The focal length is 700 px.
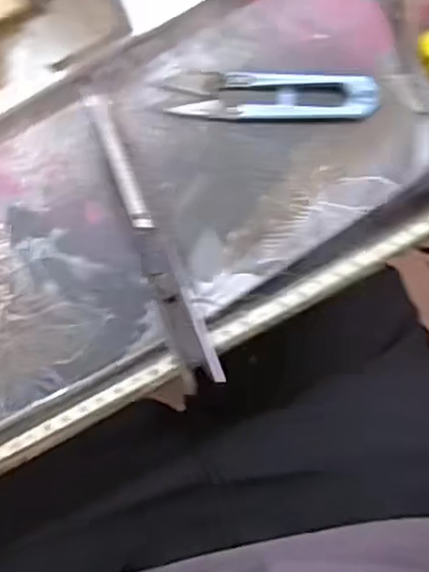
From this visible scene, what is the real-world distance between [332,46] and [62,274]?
174 mm

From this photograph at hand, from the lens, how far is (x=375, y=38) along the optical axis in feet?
1.117

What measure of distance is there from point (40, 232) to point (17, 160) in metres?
0.039

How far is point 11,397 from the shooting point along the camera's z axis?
1.136ft

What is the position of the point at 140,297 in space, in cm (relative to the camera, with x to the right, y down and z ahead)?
(-3.7, 0.5, 34.3)

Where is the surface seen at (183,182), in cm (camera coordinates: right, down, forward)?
(-1.6, -5.1, 34.4)

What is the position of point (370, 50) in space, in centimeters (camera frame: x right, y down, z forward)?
(7.4, -11.4, 34.1)

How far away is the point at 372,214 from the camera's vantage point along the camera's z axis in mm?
347

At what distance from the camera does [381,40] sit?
1.116 feet

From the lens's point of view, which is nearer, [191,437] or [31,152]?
[31,152]

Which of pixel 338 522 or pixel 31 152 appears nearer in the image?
pixel 31 152

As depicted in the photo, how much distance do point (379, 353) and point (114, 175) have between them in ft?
0.724

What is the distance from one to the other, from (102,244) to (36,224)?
0.120 feet

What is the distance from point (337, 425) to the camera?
1.513 feet

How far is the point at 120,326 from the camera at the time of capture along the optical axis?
34.5 centimetres

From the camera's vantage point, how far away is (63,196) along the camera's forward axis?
1.140 feet

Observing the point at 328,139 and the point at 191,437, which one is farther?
the point at 191,437

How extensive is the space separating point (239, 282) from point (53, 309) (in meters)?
0.094

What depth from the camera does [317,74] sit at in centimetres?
34.4

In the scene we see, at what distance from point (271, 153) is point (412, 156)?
6.7 centimetres

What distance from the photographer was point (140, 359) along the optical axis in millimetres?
345
